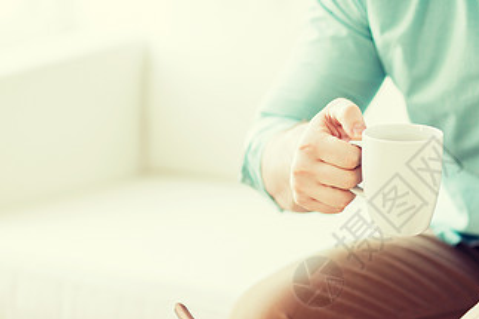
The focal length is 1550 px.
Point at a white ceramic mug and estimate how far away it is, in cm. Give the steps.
Pixel: (401, 175)
Edges: (399, 235), (402, 123)
Size in the image = sqrt((402 - 399)^2 + (235 - 123)^2) = 112 px
True size ≈ 10.6 cm
Distance = focal length * true size / size in the image = 1550 * 10.6 / 112 = 146.7 cm
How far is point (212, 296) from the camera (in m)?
2.034
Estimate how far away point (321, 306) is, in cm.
175.8
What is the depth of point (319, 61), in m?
1.907
